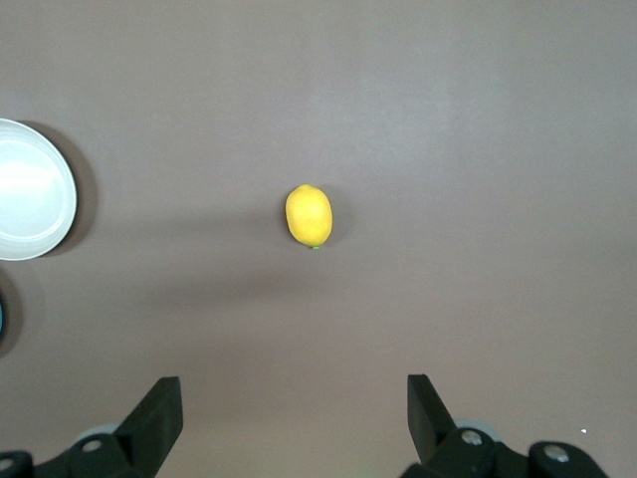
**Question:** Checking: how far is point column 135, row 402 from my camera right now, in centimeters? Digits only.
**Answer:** 60.2

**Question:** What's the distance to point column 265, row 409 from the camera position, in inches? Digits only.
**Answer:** 23.7

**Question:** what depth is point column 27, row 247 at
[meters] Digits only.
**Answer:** 0.547

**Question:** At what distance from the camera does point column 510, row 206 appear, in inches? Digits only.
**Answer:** 21.7

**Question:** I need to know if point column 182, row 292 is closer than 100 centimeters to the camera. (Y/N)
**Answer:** Y

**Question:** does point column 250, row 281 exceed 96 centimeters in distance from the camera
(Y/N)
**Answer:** N

